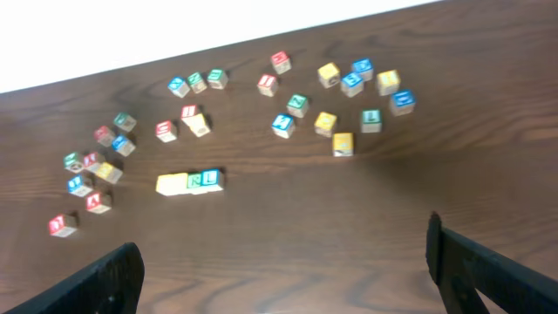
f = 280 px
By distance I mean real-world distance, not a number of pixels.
Could you work out the distance between the spot at (171, 190) and the spot at (499, 220)? Round it. Don't use digits. Fifty-three centimetres.
Depth estimate for the spot at (204, 90), please. Round it. Don't use digits. Sixty-four centimetres.
Judge whether the spot at (171, 190) lies more than 23 centimetres away from the camera. Yes.
Checking: how far is the spot at (499, 220) from my camera right now? Round it. Don't use digits. Forty-one centimetres.
How far does the camera sit from the spot at (20, 274)? Round it. Don't use digits. Fifty-five centimetres.
Give the 3D distance separating the spot at (204, 90) and the spot at (20, 274). Round it. Don't use digits. Fifty-two centimetres.
